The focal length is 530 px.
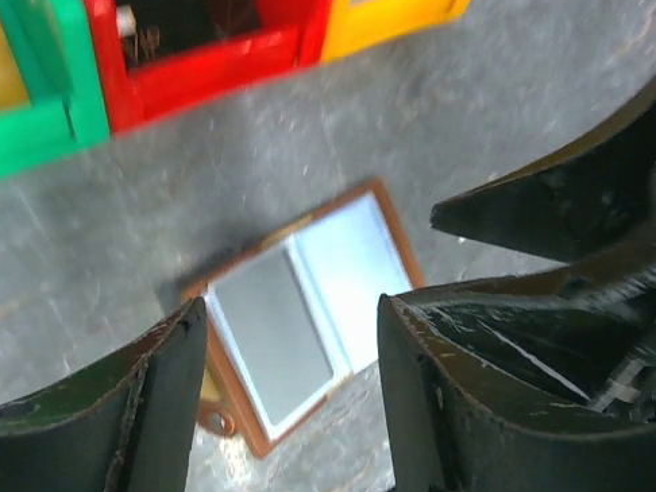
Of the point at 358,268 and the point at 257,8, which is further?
the point at 358,268

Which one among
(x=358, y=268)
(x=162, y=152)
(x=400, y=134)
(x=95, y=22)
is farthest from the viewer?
(x=400, y=134)

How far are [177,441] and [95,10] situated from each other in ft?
0.500

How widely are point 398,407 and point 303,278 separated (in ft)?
0.642

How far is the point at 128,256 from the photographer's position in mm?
267

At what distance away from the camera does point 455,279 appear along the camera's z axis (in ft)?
1.264

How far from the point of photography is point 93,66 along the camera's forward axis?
0.653 ft

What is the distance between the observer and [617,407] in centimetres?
17.2

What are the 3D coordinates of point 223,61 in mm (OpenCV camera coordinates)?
(-49, -87, 246)

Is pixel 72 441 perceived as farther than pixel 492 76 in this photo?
No

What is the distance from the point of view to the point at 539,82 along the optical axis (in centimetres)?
43.3

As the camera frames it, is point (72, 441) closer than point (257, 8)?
Yes

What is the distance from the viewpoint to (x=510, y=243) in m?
0.253

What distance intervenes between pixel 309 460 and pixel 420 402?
0.250 metres

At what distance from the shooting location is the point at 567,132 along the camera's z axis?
1.483ft

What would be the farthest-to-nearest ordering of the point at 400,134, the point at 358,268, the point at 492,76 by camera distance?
the point at 492,76 > the point at 400,134 > the point at 358,268

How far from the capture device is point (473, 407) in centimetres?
7.4

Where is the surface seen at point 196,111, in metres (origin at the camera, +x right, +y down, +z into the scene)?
(-0.072, -0.074, 0.285)

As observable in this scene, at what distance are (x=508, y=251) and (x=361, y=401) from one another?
167 millimetres

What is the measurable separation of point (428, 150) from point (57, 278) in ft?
0.819

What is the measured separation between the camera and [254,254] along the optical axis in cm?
29.7

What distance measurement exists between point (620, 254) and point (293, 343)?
7.35 inches

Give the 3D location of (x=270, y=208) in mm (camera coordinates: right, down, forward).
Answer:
(-34, -22, 309)
